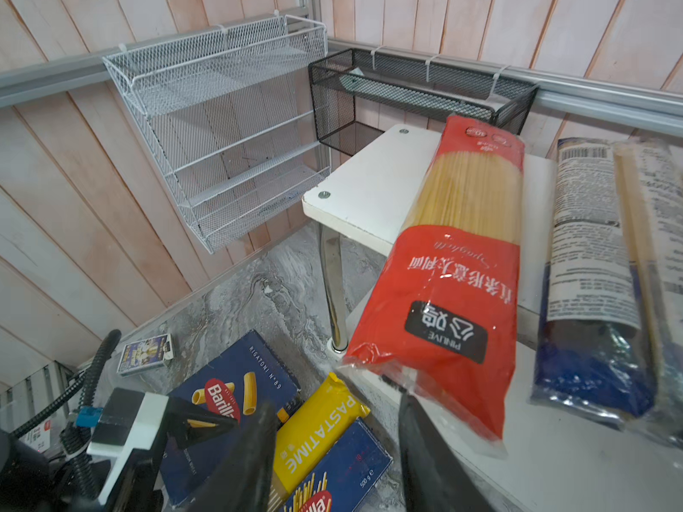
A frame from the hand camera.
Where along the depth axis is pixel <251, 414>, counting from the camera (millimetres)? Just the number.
421
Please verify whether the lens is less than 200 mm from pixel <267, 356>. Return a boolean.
false
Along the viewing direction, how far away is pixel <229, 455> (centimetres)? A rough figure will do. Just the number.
7
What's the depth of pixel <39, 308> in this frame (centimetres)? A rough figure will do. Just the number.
51
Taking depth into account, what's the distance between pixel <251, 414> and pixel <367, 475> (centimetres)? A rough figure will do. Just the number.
18
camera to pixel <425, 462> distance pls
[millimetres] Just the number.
73
